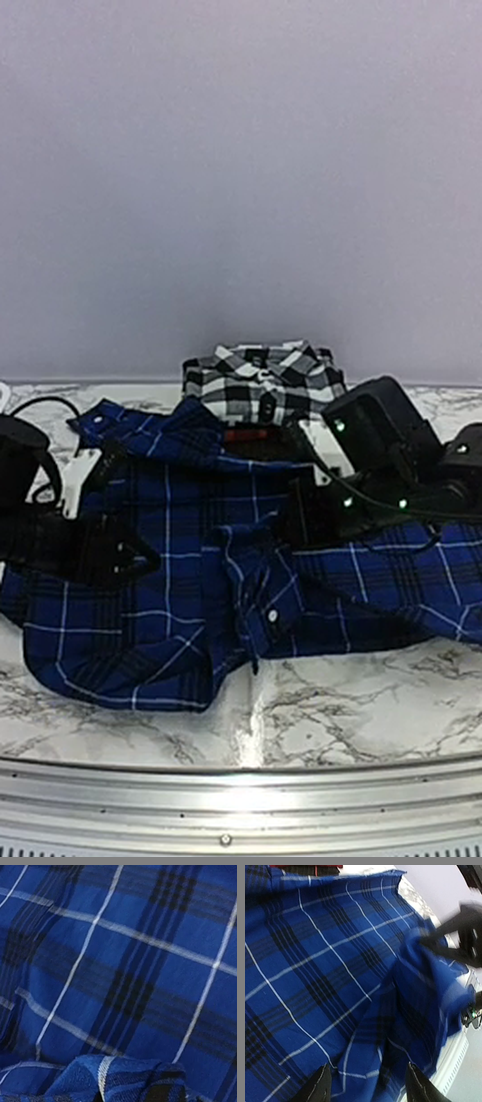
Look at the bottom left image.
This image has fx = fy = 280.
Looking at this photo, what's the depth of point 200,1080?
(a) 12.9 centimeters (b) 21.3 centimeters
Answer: b
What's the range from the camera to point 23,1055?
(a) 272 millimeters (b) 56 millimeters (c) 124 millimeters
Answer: a
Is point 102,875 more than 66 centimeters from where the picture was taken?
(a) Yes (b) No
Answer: b
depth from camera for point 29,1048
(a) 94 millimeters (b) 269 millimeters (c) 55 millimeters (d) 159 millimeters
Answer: b
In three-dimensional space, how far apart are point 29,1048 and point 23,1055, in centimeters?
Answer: 1.3 centimeters
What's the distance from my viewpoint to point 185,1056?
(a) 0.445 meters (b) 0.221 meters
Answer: b
